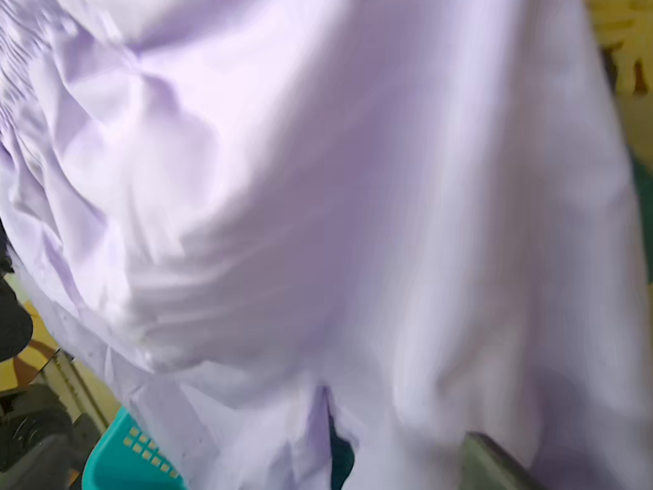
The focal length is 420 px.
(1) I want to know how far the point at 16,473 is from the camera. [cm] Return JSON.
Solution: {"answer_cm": 7.3}
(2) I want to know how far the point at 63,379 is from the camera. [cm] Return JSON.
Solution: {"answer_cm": 68.0}
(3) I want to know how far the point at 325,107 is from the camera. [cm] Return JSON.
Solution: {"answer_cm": 10.6}
